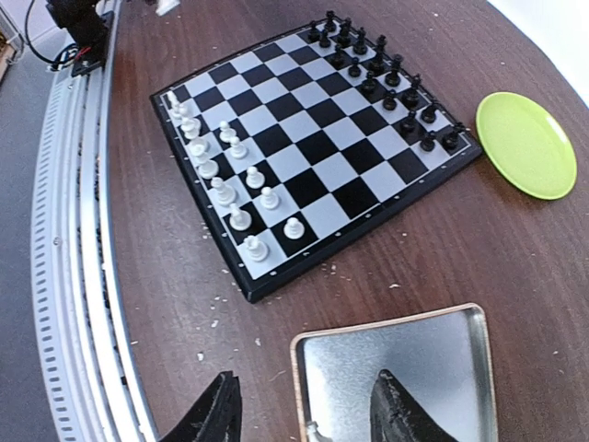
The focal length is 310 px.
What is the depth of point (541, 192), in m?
0.269
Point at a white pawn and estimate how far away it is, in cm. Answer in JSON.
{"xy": [225, 192], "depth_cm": 27.3}
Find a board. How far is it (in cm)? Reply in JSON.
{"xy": [340, 163], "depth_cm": 28.8}
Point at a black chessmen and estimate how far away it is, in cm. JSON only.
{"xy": [428, 143], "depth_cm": 28.6}
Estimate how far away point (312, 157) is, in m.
0.291
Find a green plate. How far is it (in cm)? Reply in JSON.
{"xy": [525, 142], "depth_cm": 30.3}
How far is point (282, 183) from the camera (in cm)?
28.3
